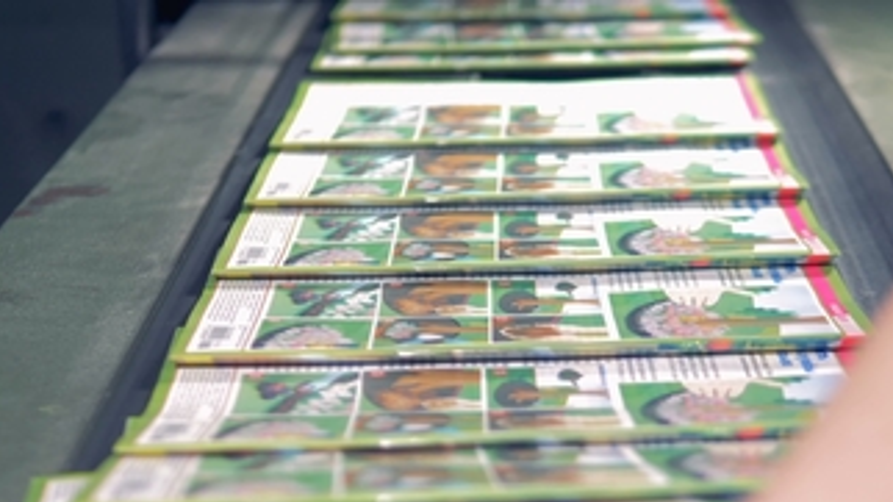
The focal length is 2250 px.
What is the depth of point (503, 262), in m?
0.963
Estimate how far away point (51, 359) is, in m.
0.883
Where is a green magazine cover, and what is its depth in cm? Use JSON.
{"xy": [483, 403], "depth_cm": 82.7}
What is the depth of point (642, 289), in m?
0.942
